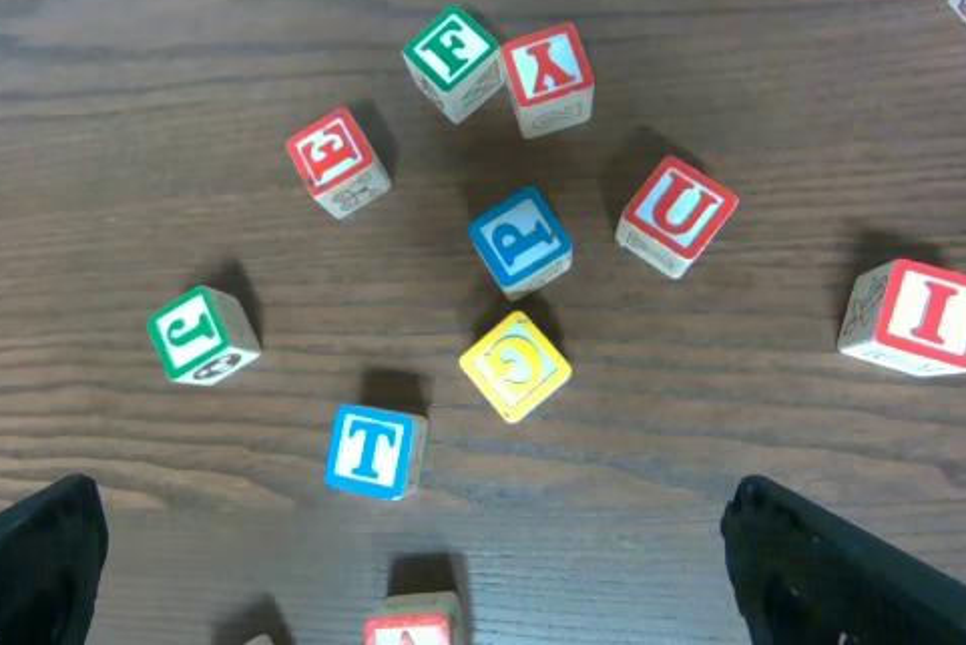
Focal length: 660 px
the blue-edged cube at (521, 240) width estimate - 30mm.
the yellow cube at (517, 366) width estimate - 29mm.
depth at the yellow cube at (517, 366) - 233mm.
